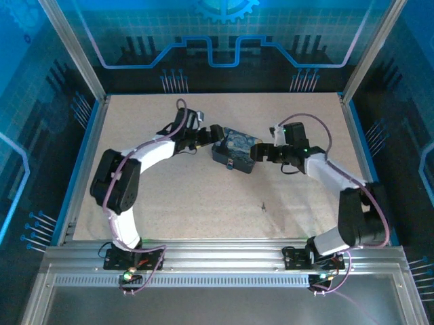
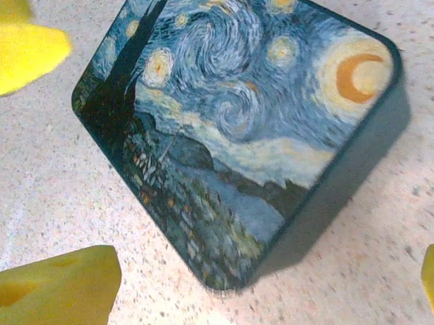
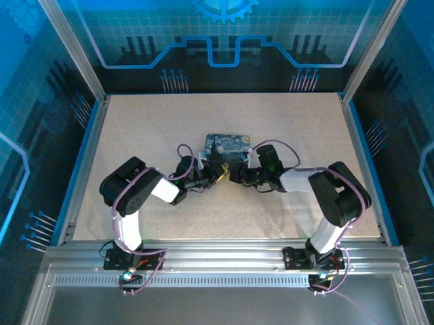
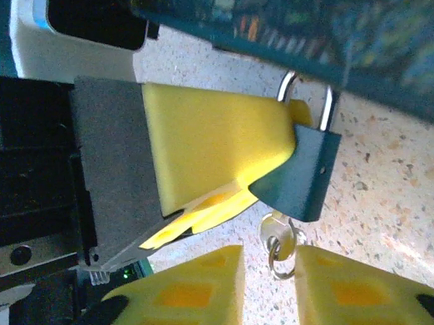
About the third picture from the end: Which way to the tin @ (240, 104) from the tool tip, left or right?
For alignment with the tin @ (240, 104), the direction of travel is left.

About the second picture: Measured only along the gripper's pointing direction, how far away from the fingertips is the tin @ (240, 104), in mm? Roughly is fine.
Ignoring sideways offset, the tin @ (240, 104) is ahead of the fingertips along the approach axis by 74 mm.

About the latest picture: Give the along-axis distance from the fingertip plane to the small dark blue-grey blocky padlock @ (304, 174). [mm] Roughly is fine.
The small dark blue-grey blocky padlock @ (304, 174) lies ahead of the gripper tips, along the gripper axis, by 13 mm.

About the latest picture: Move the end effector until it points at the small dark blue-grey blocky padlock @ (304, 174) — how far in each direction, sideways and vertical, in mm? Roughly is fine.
The alignment correction needed for the small dark blue-grey blocky padlock @ (304, 174) in the gripper's own frame is 10 mm right and 21 mm up.

